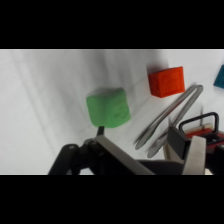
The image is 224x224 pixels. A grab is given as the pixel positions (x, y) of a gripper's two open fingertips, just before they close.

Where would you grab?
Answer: [[166, 63], [168, 98]]

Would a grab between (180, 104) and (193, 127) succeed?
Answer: No

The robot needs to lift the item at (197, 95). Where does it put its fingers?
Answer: [[160, 113], [177, 130]]

